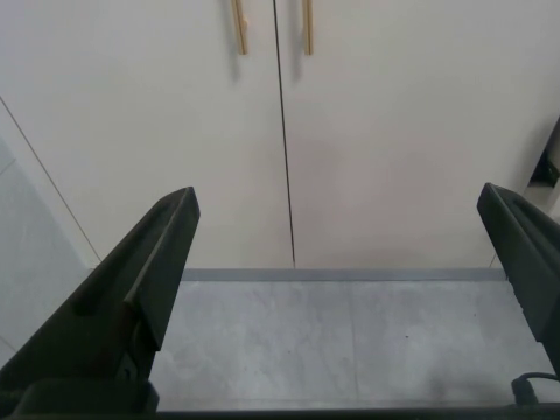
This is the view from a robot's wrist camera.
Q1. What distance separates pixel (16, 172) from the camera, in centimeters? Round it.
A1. 64 cm

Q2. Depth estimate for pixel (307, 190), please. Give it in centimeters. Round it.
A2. 64 cm

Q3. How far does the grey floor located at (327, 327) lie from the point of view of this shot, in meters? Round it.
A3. 0.78 m

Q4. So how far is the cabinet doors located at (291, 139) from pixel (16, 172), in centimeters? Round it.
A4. 44 cm

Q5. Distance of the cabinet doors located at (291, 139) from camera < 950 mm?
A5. Yes

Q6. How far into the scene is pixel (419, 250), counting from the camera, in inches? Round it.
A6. 28 in

